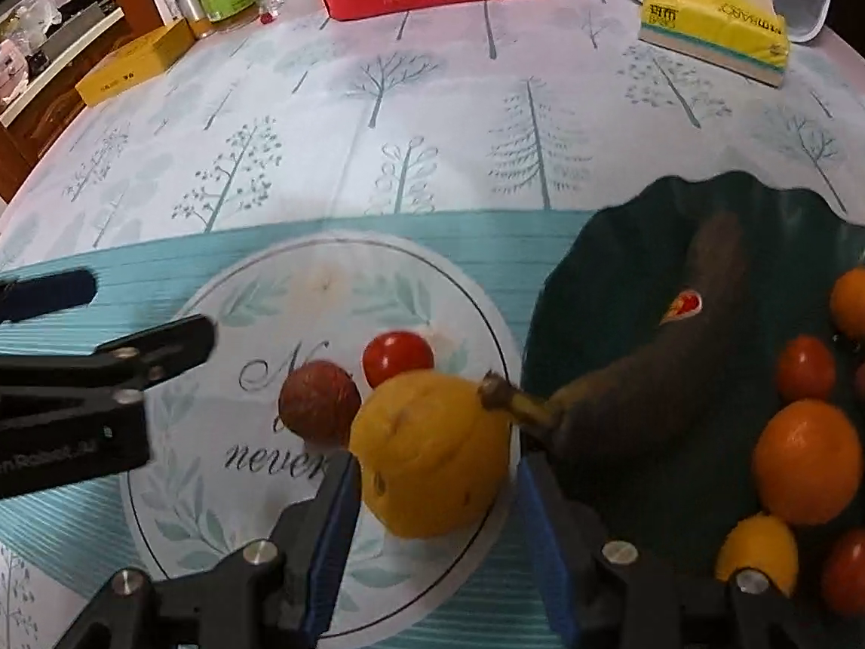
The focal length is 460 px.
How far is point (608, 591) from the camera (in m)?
0.071
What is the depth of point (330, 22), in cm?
42.2
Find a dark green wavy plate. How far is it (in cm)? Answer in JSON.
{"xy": [601, 303], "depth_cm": 17.8}
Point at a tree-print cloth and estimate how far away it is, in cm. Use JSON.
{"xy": [526, 106], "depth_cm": 27.8}
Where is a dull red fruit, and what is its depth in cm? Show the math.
Pixel: (320, 398)
Edges: (304, 440), (333, 363)
Size in the image = √((333 - 304)² + (440 - 363)²) = 82 px
Real size ≈ 3.2 cm
Depth = focal length · real size / size in the image = 460 · 3.2 / 82 = 18.0 cm
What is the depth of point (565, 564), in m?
0.076
